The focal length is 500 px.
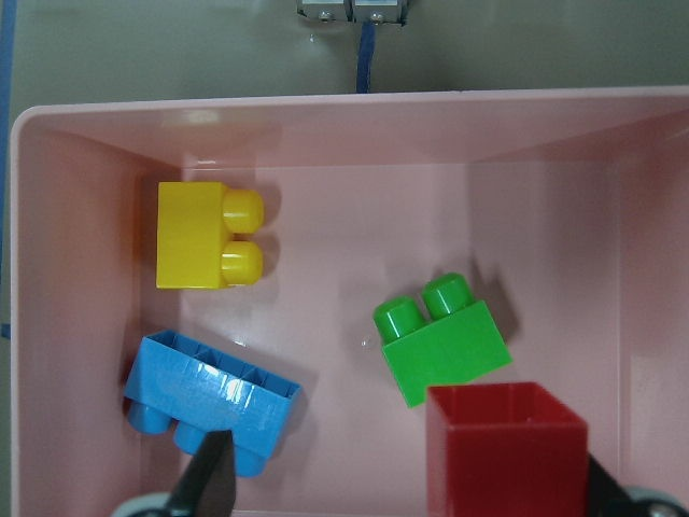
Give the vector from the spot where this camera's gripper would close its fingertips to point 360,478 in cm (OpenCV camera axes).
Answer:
(-0.5, 7.9, 15.1)

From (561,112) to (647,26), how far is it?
142 mm

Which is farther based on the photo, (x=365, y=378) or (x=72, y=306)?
(x=365, y=378)

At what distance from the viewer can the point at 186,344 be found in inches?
12.26

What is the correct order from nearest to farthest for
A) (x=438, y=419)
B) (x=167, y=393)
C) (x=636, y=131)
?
(x=438, y=419) < (x=636, y=131) < (x=167, y=393)

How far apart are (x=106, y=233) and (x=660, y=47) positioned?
347 millimetres

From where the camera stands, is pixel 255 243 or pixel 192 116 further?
pixel 255 243

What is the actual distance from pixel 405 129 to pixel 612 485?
6.84 inches

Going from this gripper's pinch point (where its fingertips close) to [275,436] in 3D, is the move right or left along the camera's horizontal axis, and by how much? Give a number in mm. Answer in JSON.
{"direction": "left", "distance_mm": 54}

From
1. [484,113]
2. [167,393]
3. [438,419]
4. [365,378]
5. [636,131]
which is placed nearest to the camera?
[438,419]

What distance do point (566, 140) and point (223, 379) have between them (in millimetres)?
228

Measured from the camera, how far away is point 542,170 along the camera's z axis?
0.302m

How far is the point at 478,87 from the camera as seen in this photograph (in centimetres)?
30.7

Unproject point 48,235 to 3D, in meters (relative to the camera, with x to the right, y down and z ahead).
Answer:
(-0.146, -0.010, 0.240)

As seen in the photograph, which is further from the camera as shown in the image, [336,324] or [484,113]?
[336,324]

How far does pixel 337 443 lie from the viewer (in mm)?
311

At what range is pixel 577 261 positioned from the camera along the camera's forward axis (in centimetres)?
30.0

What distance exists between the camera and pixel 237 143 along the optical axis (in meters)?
0.265

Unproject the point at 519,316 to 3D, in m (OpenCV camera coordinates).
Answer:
(0.102, 0.037, 0.303)

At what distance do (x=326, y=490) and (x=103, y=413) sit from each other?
14.1cm

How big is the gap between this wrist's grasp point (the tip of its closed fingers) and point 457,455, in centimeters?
3.7

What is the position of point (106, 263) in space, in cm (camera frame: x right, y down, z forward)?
(-14.0, 0.5, 28.5)

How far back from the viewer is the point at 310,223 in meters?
0.313

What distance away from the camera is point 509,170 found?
304mm

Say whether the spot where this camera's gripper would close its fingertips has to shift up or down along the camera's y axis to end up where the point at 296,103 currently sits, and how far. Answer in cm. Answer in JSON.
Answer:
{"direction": "up", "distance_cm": 12.3}

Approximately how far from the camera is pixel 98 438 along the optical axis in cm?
27.6

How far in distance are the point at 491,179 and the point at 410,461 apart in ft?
0.593
